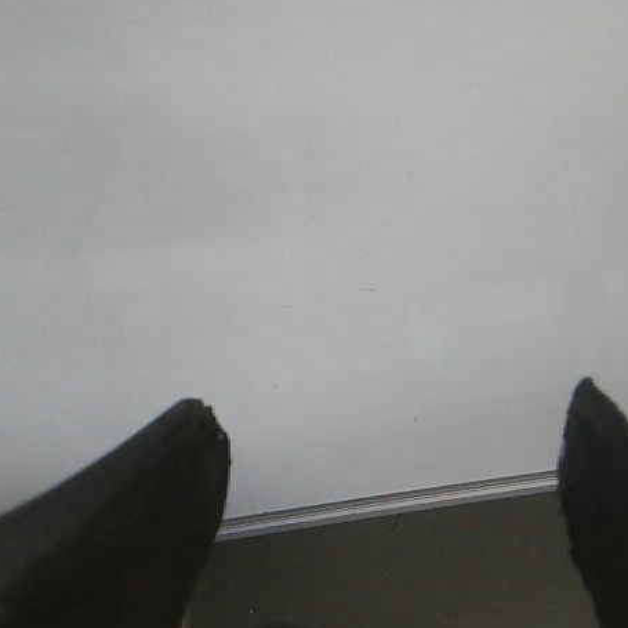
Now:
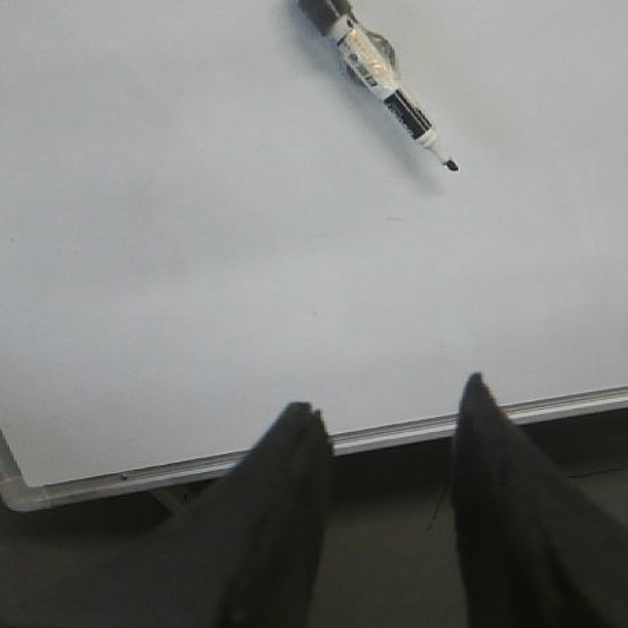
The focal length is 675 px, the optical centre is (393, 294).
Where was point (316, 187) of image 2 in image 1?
[280, 254]
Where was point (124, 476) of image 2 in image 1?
hidden
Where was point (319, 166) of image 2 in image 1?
[284, 232]
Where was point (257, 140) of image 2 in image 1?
[211, 201]
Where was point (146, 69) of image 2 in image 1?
[76, 119]
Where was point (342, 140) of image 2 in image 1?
[312, 204]
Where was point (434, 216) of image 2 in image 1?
[414, 287]
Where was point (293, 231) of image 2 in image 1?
[252, 300]
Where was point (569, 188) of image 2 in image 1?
[568, 262]
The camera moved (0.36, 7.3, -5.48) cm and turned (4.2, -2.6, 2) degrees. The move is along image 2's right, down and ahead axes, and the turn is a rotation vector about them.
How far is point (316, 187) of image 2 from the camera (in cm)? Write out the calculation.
Same point in image 1: (280, 254)
Lens distortion: small
With the camera's turn undone = (280, 254) rotated by (-4.2, 2.6, -2) degrees = (311, 307)
Shift in y = 307 − 187 = 120 px
Pixels from centre = 307 − 294 = 13 px
Depth = (focal length × move down − pixels from centre × move ahead) / shift = (675 × 7.3 − 13 × (-5.48)) / 120 = (4927.5 − (-71.24)) / 120 = 4998.74 / 120 = 41.7 cm
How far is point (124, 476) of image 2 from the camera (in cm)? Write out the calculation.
Same point in image 1: hidden, so can't triangulate
Estimated depth ≈ 49.4 cm
